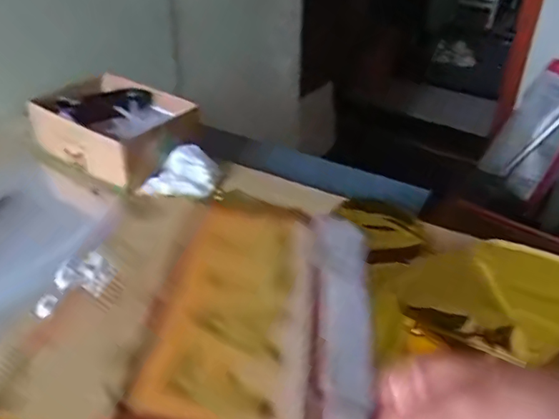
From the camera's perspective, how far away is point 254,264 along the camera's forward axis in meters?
0.320

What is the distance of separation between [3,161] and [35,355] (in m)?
0.531

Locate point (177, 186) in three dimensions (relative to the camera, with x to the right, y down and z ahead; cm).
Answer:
(-11.8, -2.7, 62.5)

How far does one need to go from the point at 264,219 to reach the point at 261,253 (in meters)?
0.043

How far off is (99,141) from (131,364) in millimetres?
415

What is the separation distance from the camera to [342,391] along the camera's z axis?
0.254m

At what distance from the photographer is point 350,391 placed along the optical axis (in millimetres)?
255

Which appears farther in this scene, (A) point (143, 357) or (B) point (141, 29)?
(B) point (141, 29)

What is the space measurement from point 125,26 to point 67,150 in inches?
17.75

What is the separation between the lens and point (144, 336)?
0.259 m

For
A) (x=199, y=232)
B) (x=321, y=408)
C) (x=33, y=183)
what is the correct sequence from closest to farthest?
(x=321, y=408) → (x=199, y=232) → (x=33, y=183)

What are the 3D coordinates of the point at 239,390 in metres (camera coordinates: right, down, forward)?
(-0.018, 0.080, 0.240)

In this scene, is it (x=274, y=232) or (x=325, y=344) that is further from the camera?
(x=274, y=232)

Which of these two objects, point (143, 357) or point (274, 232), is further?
point (274, 232)

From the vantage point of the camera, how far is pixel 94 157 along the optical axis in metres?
0.633

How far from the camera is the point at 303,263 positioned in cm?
32.8

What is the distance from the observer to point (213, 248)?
32.8 cm

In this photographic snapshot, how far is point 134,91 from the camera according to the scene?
724 mm

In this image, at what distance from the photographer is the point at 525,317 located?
1.508 feet

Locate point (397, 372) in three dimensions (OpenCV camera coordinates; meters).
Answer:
(0.058, 0.080, 0.266)

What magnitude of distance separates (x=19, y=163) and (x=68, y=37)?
41.0 centimetres

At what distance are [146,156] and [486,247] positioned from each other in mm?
390

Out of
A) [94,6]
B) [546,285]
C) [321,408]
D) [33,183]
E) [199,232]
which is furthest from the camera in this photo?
[94,6]
